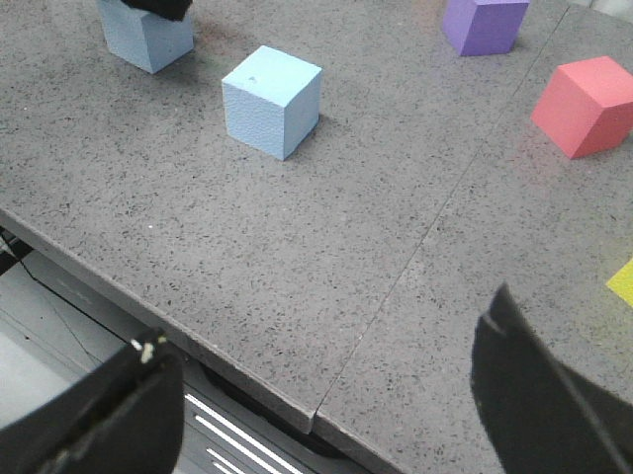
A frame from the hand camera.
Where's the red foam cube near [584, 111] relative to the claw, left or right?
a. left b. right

b

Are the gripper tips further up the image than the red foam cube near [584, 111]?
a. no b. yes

a

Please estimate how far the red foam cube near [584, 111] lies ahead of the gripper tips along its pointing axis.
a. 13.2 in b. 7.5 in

a

